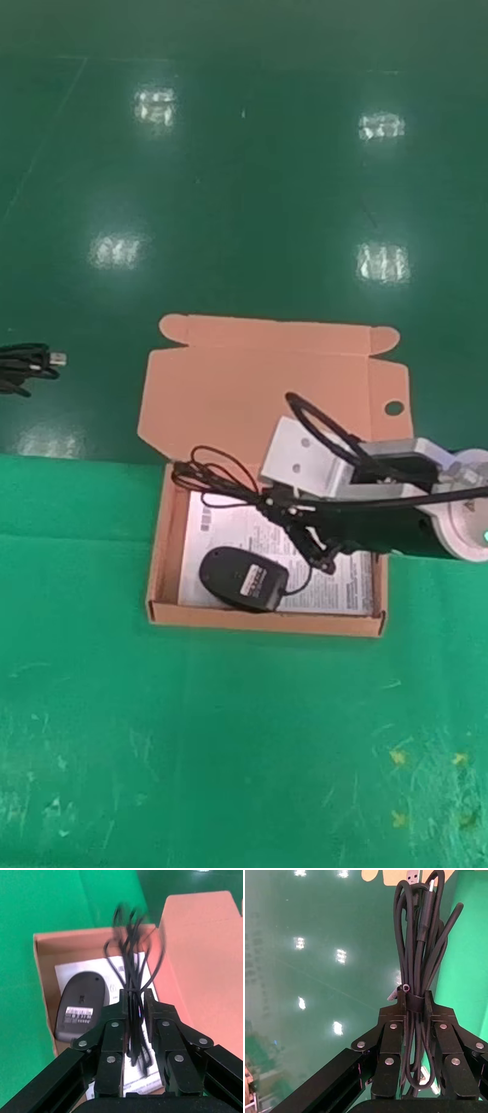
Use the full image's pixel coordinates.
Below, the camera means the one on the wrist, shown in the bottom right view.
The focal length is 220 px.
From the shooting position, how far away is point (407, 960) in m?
0.155

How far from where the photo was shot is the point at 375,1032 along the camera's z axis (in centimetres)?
12.0

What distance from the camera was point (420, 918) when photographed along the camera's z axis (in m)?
0.144

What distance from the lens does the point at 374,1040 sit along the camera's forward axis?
11.4cm

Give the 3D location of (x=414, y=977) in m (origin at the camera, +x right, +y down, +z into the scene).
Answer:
(0.035, -0.010, 0.154)

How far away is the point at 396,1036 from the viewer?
11.1 cm

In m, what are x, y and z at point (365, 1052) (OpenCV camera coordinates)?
(0.000, 0.029, 0.106)

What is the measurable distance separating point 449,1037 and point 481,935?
250mm

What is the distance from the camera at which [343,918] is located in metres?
0.503

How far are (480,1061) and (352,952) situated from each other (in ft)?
1.428

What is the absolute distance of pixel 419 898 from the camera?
5.79 inches

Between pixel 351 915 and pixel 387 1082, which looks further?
pixel 351 915

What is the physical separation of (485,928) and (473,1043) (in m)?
0.249

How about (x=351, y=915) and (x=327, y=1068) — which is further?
(x=351, y=915)

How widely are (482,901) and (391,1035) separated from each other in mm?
274

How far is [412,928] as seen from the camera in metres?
0.149

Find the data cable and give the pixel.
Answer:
(420,946)
